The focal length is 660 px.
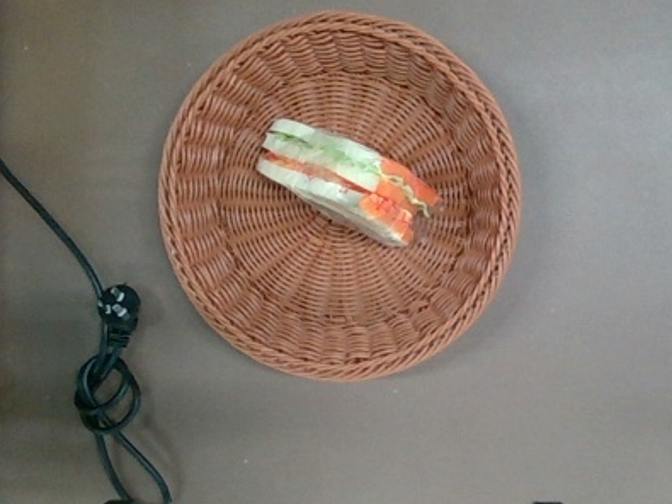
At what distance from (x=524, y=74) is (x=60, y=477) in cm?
57.5

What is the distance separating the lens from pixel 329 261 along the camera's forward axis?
587 mm

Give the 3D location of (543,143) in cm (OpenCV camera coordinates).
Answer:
(18.0, -9.3, 56.5)

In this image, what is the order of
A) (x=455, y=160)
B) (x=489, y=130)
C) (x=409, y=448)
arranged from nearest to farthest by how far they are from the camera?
(x=489, y=130)
(x=455, y=160)
(x=409, y=448)

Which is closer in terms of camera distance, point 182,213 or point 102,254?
point 182,213

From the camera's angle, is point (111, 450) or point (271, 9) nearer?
point (271, 9)

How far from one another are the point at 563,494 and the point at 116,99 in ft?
1.782

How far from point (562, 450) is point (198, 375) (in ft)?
1.136

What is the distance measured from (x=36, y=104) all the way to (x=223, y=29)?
18.2 cm

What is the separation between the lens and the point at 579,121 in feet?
1.838

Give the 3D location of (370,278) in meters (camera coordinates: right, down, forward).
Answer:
(0.031, 0.024, 0.585)

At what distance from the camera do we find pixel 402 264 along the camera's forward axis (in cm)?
58.0

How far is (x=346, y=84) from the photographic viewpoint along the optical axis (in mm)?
570

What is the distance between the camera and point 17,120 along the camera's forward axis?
62.4cm

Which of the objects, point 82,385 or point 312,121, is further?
point 82,385

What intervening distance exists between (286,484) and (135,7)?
1.478ft

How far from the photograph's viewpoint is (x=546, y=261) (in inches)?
22.55

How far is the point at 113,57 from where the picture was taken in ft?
1.997

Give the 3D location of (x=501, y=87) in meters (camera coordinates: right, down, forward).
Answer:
(0.142, -0.140, 0.566)

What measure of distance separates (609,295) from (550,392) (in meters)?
0.103

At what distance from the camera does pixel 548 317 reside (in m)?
0.576

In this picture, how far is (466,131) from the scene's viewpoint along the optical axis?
542 millimetres

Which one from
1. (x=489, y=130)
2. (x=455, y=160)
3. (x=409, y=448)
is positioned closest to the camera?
(x=489, y=130)
